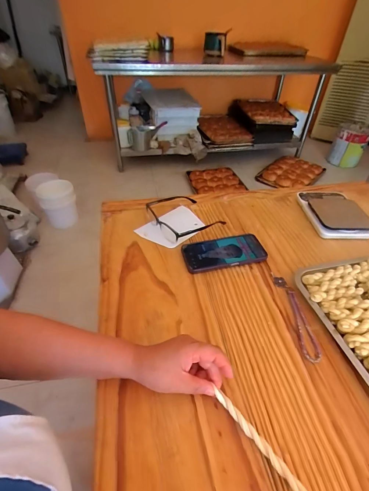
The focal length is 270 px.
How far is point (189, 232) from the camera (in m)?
0.584
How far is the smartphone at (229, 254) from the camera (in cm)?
53.9
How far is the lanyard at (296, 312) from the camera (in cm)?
44.1
